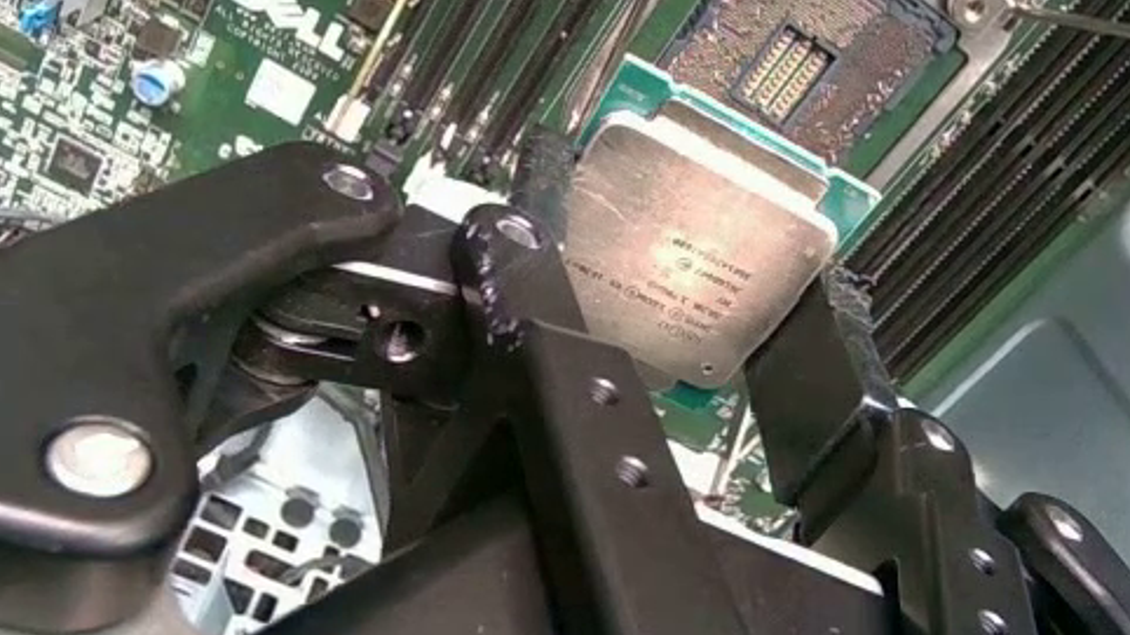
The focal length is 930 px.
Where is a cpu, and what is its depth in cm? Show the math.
Pixel: (697, 223)
Edge pixels: (574, 171), (795, 299)
Apparent size = √((795 − 574)² + (299 − 171)²) = 255 px
Real size ≈ 4.0 cm
Distance from the camera = focal length × real size ÷ apparent size = 930 × 4.0 ÷ 255 = 14.6 cm
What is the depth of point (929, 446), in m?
0.116
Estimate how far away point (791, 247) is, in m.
0.141
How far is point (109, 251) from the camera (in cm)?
7.9
